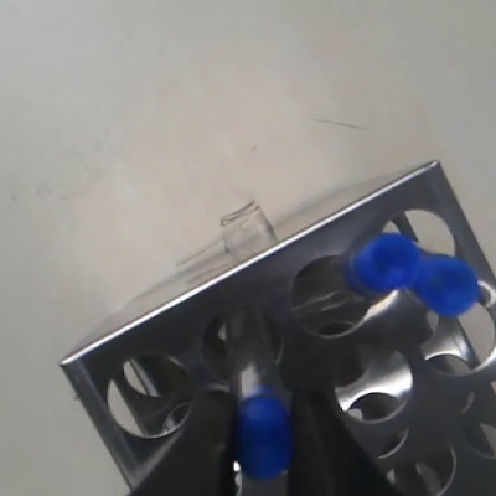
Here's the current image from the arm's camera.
measured fingertip distance to the blue-capped tube at <263, 437> (mm) = 7
